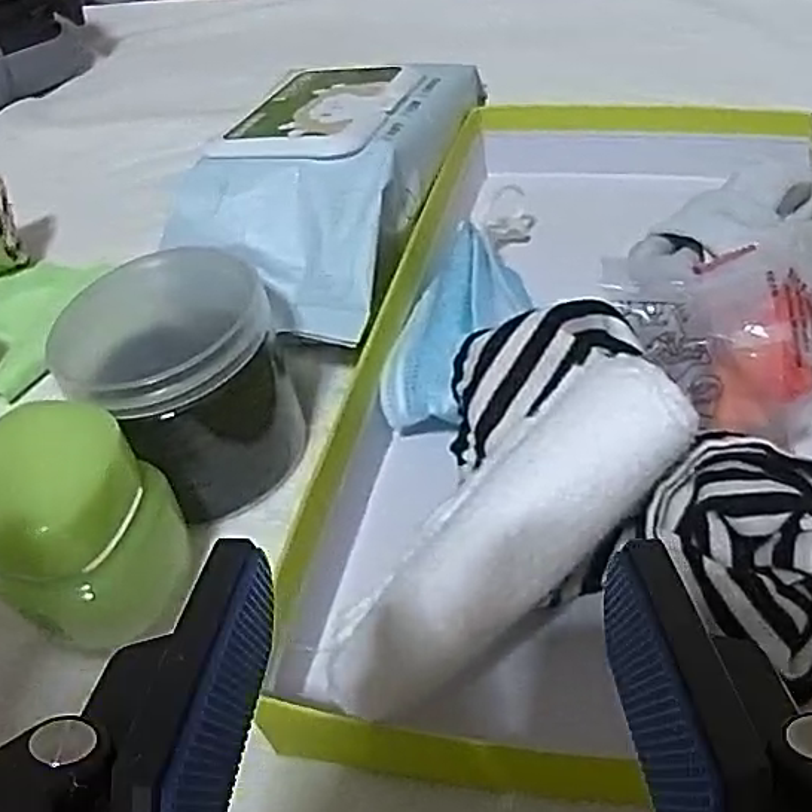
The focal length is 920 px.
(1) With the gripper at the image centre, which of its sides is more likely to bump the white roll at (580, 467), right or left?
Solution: right
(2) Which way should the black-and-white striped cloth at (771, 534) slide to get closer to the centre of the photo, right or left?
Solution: left
